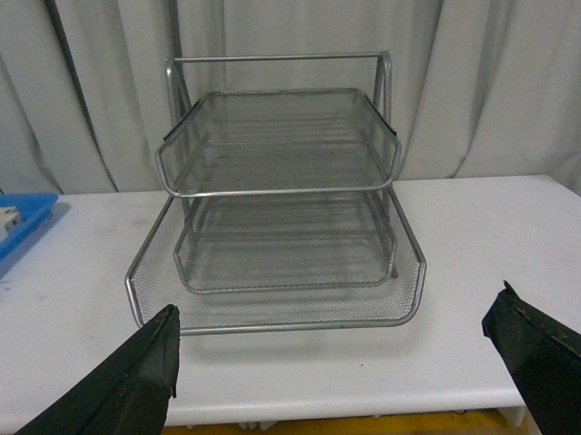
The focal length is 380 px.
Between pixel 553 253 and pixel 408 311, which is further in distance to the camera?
pixel 553 253

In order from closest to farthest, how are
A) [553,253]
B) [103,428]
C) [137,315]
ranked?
1. [103,428]
2. [137,315]
3. [553,253]

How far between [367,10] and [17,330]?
66.6cm

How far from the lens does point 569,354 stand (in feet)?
0.243

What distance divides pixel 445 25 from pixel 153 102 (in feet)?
1.615

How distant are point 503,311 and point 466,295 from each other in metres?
0.439

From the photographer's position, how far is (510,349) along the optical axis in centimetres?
9.2

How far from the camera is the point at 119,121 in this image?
26.61 inches

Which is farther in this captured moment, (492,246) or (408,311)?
(492,246)

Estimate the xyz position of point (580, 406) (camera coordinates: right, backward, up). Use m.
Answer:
(0.056, -0.073, -0.037)

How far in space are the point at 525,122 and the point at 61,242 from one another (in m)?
0.841

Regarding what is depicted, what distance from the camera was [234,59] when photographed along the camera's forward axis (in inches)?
23.78

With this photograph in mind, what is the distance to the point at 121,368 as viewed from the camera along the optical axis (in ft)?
0.243

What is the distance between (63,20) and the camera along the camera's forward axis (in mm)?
579

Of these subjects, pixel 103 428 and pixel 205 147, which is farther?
pixel 205 147

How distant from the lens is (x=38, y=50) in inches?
23.73

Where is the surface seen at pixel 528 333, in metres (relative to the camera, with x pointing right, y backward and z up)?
(0.054, -0.085, -0.026)

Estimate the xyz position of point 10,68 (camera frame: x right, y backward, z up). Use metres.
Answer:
(-0.456, -0.615, 0.243)

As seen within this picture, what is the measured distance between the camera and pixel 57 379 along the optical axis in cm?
39.6

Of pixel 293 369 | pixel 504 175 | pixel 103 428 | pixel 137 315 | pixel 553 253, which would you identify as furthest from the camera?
pixel 504 175

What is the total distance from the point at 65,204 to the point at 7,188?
0.396 ft

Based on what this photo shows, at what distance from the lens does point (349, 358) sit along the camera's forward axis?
0.410 meters

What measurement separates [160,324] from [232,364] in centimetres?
34.7
